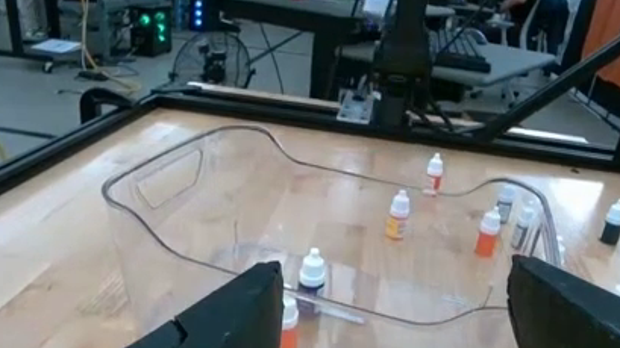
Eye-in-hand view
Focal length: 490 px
A string stretched from the surface at (123, 14) to the surface at (75, 2) would measure 0.374 m.
The surface at (273, 153) has a depth from the camera of 0.655 m.
As the crow flies, the surface at (70, 108) to the surface at (273, 153) is 2.986 m.
